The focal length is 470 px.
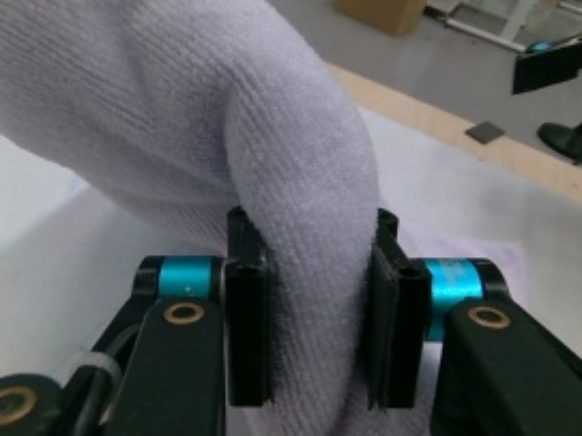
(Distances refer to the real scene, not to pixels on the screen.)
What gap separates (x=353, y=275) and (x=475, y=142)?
14.19 inches

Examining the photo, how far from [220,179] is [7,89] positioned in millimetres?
45

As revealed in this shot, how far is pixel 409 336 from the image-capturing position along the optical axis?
0.254 feet

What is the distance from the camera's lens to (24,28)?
0.080 meters

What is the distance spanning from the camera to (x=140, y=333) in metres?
0.064

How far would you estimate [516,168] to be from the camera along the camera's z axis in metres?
0.388

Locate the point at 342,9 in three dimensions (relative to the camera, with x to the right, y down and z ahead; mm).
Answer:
(285, -1172, 2640)

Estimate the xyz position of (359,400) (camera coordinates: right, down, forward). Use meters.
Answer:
(0.013, 0.035, 0.089)

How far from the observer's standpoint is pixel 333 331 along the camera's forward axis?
8.4 cm

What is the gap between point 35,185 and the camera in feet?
0.708

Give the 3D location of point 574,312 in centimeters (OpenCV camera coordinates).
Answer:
(14.5, 4.9, 24.8)

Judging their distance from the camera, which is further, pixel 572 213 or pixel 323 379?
pixel 572 213

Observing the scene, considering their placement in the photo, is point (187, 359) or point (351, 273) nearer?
point (187, 359)

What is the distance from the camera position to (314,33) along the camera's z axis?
2.327 m

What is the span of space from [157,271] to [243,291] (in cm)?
1.9

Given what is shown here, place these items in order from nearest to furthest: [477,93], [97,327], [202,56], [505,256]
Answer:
[202,56] < [97,327] < [505,256] < [477,93]

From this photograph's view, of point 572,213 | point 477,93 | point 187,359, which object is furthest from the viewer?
point 477,93

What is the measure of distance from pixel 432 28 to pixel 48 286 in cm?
306.2

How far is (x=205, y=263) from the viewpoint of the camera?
85 mm

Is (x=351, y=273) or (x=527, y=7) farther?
(x=527, y=7)

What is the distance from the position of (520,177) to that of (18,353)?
0.330m

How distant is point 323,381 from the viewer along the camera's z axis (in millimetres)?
84
